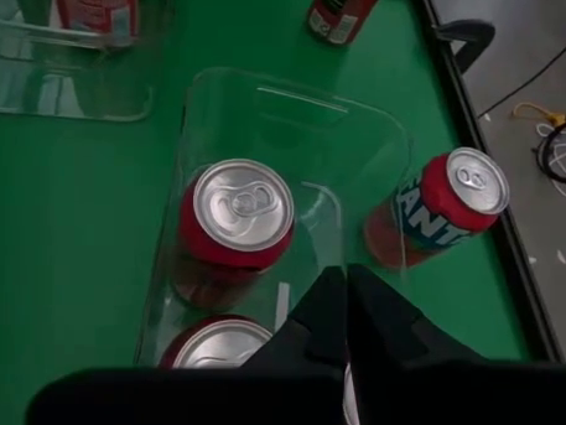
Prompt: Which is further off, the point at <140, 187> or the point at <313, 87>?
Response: The point at <313, 87>, I'd say.

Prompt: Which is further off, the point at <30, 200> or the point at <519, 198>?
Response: The point at <519, 198>, I'd say.

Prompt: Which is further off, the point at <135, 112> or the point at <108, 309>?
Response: The point at <135, 112>, I'd say.

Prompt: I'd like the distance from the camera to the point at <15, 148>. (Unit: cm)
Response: 32.4cm.

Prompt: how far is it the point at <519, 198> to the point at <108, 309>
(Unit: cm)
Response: Approximately 195.3cm.

